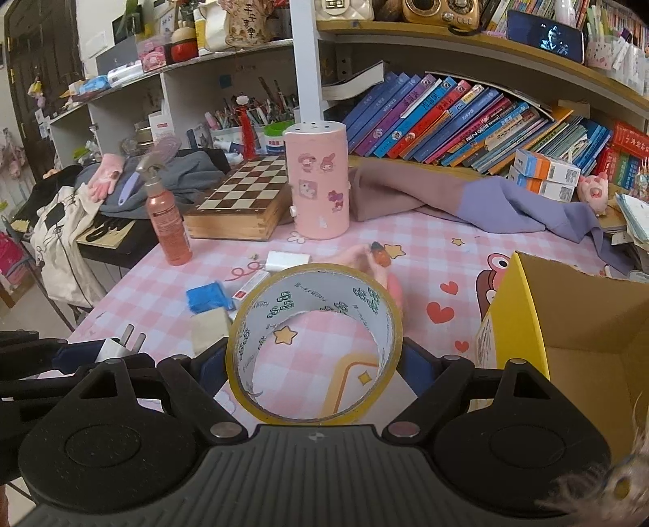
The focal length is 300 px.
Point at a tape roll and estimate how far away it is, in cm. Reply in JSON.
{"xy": [298, 290], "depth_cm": 15.5}
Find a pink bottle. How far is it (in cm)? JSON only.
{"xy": [316, 147], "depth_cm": 36.8}
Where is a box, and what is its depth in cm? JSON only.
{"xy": [562, 343], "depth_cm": 25.4}
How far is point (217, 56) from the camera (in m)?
0.54
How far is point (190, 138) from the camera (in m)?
0.75
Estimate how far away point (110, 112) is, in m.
0.80
